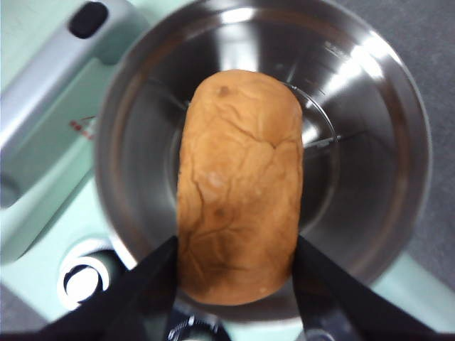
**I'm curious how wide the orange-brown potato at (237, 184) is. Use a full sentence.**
The physical width of the orange-brown potato at (237, 184) comes out to 4.3 centimetres.

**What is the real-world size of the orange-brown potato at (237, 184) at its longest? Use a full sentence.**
The estimate for the length of the orange-brown potato at (237, 184) is 8.2 centimetres.

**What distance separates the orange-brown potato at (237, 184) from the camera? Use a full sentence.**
The camera sees the orange-brown potato at (237, 184) at a depth of 10.3 centimetres.

